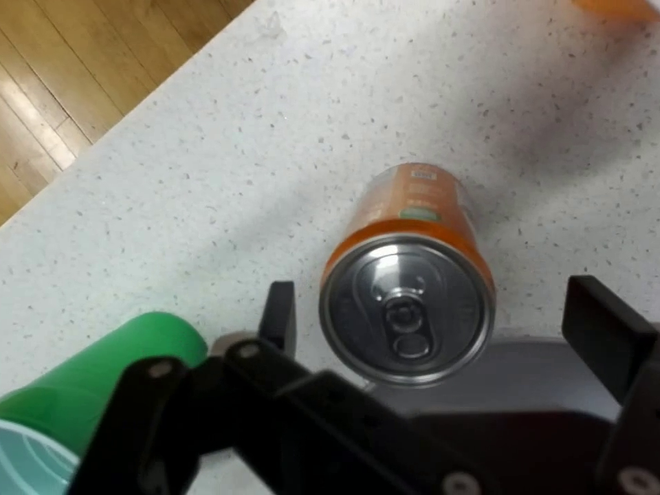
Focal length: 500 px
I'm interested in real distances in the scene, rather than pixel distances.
The Euclidean distance from the spot at x=61, y=49 to the spot at x=394, y=467 measures 140.5 centimeters.
In this image, the depth of the spot at x=619, y=452 is roughly 7.5 centimeters.
Along the camera's viewing axis, the spot at x=96, y=110 is 126.6 centimeters out.
